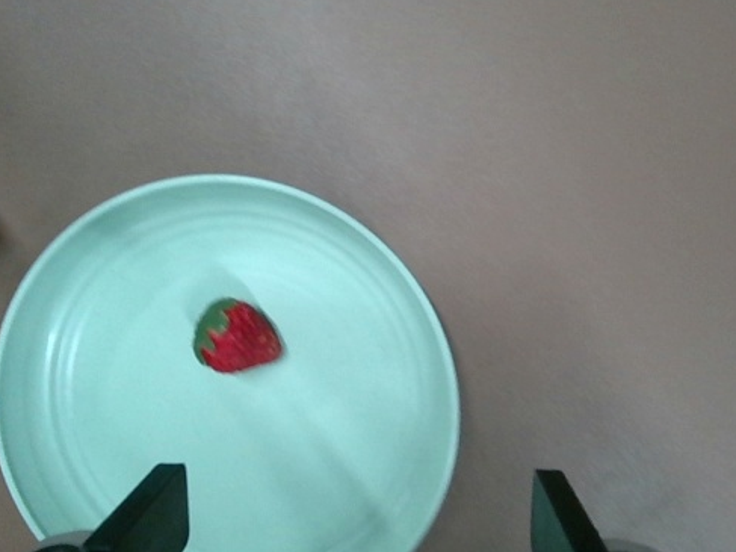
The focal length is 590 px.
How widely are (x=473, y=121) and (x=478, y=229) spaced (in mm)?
48

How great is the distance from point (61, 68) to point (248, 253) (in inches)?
4.74

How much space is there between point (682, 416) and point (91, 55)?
31.6 centimetres

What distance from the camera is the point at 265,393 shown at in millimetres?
268

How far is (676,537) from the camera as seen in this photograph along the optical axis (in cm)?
26.5

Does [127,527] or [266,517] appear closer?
[127,527]

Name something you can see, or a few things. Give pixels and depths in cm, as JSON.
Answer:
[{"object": "strawberry", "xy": [236, 336], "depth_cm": 24.0}]

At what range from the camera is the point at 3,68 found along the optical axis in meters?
0.273

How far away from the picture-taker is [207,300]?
26.6 cm

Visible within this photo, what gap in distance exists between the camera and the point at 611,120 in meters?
0.254

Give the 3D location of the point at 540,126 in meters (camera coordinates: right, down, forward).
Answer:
(0.077, -0.066, 0.257)

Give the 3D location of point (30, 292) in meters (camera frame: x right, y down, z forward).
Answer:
(-0.142, 0.007, 0.253)

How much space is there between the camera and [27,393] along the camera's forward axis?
10.36 inches

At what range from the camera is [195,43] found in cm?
26.5

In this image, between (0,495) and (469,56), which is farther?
(0,495)

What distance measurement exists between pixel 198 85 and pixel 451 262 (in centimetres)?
13.8

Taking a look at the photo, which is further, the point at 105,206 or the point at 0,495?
the point at 0,495

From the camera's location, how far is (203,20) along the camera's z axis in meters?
0.264
